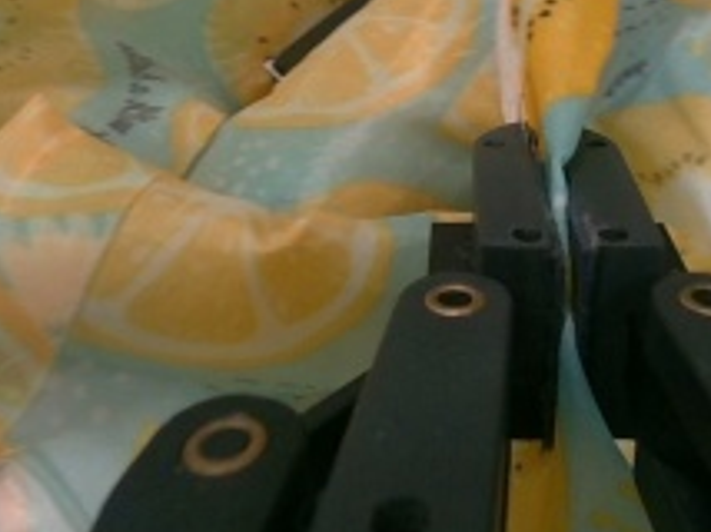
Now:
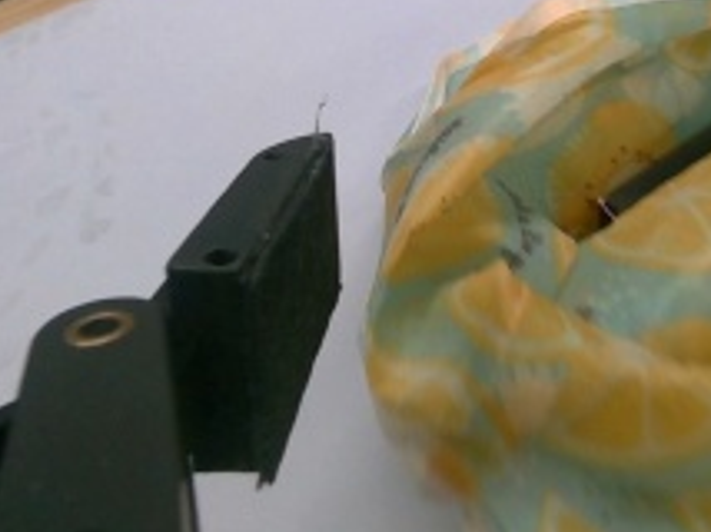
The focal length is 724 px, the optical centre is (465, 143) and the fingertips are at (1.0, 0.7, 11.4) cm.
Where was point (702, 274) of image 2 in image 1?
[365, 122]
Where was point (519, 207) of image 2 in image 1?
[141, 74]
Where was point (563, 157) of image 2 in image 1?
[218, 7]
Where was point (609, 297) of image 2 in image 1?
[244, 174]
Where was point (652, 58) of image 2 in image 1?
out of view
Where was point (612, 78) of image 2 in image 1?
out of view
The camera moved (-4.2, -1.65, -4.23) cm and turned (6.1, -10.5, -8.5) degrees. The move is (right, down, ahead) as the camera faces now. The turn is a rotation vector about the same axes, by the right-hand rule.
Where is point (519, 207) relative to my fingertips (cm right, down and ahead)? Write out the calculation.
Match in image 1: (141, 74)
Lens distortion: small
With the camera's turn undone = (141, 74) rotated by (-6.1, 10.5, 8.5) degrees = (298, 119)
Shift in x = 298 - 519 = -221 px
Pixels from centre = 298 - 465 = -167 px
Depth = (focal length * move right - pixels from centre * move ahead) / shift = (724 * (-4.2) - (-167) * (-4.23)) / (-221) = (-3040.8 - 706.41) / (-221) = -3747.21 / (-221) = 17.0 cm
Right of the camera = (x - centre x) * depth / focal length = (519 - 465) * 17.0 / 724 = 1.3 cm
Down from the camera = (y - centre y) * depth / focal length = (207 - 143) * 17.0 / 724 = 1.5 cm
Offset = (right, down, depth) - fingertips = (1.3, 1.5, 17.0) - (1.0, 0.7, 11.4) = (0.3, 0.8, 5.6) cm
Is that point where the fingertips would close? no
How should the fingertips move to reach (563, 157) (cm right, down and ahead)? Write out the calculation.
Match in image 1: (218, 7)
Lens distortion: small
With the camera's turn undone = (218, 7) rotated by (-6.1, 10.5, 8.5) degrees = (377, 66)
Shift in x = 377 - 563 = -186 px
Pixels from centre = 377 - 465 = -88 px
Depth = (focal length * move right - pixels from centre * move ahead) / shift = (724 * (-4.2) - (-88) * (-4.23)) / (-186) = (-3040.8 - 372.24) / (-186) = -3413.04 / (-186) = 18.3 cm
Right of the camera = (x - centre x) * depth / focal length = (563 - 465) * 18.3 / 724 = 2.5 cm
Down from the camera = (y - centre y) * depth / focal length = (157 - 143) * 18.3 / 724 = 0.4 cm
Offset = (right, down, depth) - fingertips = (2.5, 0.4, 18.3) - (1.0, 0.7, 11.4) = (1.5, -0.3, 6.9) cm
Is that point where the fingertips would close? no
